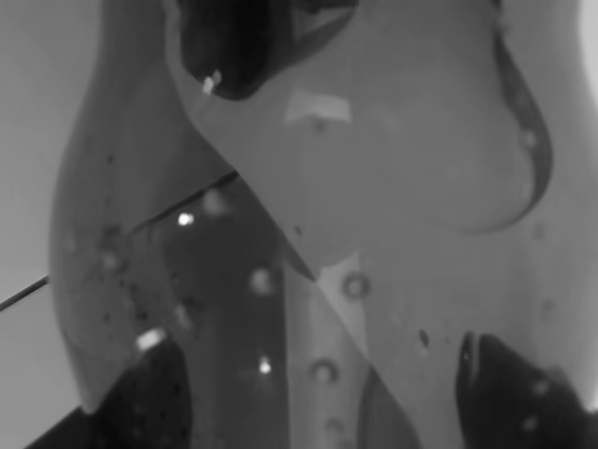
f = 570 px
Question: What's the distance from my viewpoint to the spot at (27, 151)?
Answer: Maybe 469 mm.

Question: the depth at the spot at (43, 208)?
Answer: It's roughly 464 mm from the lens.

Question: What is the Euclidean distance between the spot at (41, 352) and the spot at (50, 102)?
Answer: approx 206 mm

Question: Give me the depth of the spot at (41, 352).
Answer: The spot at (41, 352) sits about 449 mm away.

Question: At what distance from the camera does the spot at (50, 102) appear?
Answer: Roughly 485 mm.

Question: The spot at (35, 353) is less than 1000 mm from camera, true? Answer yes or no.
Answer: Yes.

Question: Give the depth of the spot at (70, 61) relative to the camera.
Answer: I'd say 500 mm.

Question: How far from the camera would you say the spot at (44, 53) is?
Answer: The camera is 493 mm from the spot at (44, 53).

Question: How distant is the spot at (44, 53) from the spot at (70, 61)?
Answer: 21 mm or so.

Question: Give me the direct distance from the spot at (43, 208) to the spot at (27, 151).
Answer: Close to 49 mm.

